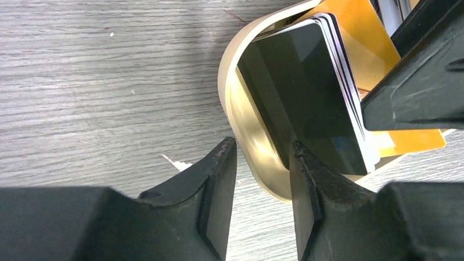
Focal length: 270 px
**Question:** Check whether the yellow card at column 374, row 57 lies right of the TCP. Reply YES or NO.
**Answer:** YES

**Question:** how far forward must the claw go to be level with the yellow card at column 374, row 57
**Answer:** 9 millimeters

